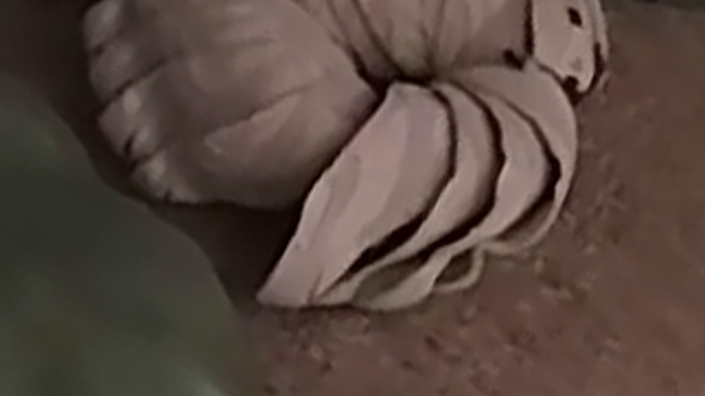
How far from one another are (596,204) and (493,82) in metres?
0.14

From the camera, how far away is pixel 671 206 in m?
1.27

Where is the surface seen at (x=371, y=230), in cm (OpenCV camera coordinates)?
(1.3, 2.3, 115.8)

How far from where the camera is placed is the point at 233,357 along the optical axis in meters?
1.17

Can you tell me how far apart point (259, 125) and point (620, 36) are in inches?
15.69

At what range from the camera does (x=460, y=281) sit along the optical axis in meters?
1.21

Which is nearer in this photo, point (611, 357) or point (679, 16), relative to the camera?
point (611, 357)

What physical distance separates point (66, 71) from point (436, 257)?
450mm

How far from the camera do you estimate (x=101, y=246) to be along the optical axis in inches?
35.64

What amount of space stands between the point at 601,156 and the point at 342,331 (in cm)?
28.0

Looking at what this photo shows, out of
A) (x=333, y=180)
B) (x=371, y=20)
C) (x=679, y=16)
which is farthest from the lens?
(x=679, y=16)

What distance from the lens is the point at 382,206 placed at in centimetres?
115.9

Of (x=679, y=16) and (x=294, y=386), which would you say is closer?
(x=294, y=386)

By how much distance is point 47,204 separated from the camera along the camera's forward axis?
2.901 ft

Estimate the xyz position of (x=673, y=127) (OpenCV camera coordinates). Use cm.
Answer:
(26.7, -5.8, 134.8)

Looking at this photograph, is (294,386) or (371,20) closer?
(294,386)

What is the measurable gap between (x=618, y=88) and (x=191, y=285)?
556 millimetres

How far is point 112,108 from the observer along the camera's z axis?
128.2 cm

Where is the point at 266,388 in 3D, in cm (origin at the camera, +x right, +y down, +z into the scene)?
(-6.2, 13.6, 115.8)

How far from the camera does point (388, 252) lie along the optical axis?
115.6 centimetres

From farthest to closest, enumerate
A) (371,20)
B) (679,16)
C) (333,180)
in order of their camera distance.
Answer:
(679,16) → (371,20) → (333,180)

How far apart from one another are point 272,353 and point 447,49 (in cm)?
31.0

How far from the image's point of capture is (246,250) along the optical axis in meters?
1.27
